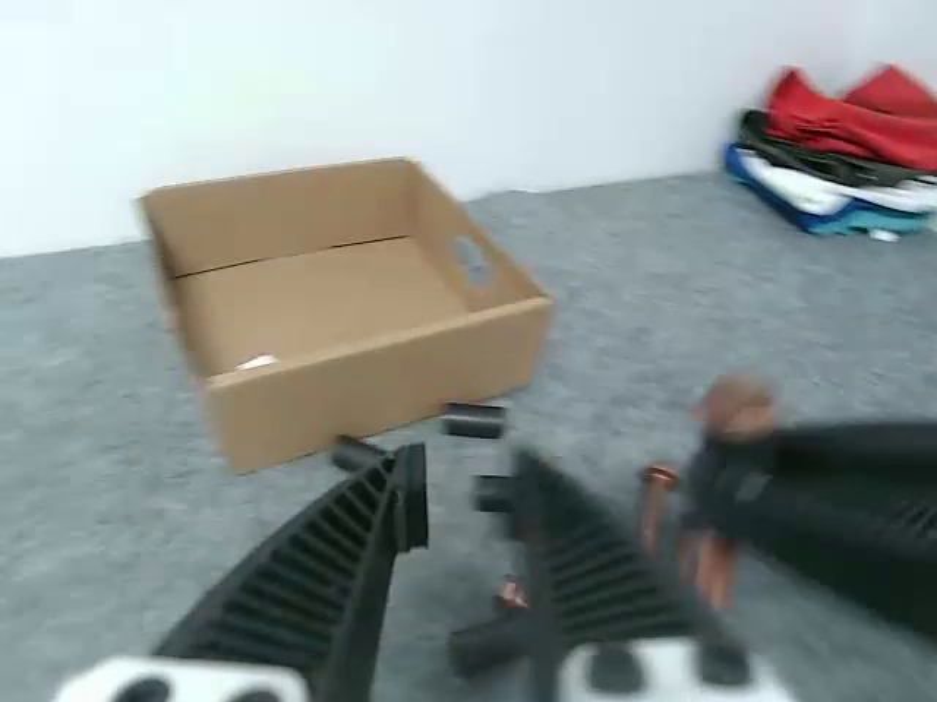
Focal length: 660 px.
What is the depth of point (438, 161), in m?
0.560
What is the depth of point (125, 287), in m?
0.445
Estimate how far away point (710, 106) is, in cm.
65.5
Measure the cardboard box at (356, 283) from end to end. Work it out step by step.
Real size ≈ 20.3 cm
Opposite edges: (180, 337), (491, 242)
Size in pixels = √((491 - 180)² + (337 - 242)²) = 325 px
